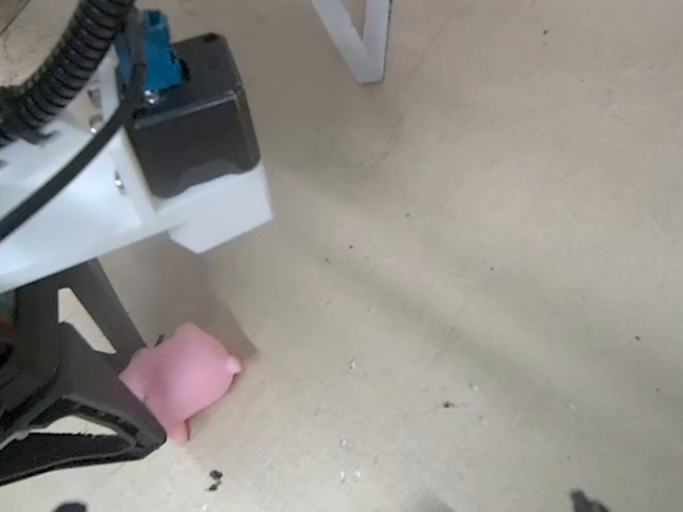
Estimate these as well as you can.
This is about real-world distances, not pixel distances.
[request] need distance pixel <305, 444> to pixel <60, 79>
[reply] 0.155 m
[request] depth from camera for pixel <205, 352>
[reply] 0.258 m
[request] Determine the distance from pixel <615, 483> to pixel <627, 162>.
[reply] 0.104 m
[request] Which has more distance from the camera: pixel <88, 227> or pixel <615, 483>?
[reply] Pixel <615, 483>
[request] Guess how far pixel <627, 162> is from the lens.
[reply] 0.237 m
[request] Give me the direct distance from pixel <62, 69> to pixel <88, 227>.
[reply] 0.040 m
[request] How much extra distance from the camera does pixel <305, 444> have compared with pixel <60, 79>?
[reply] 0.105 m
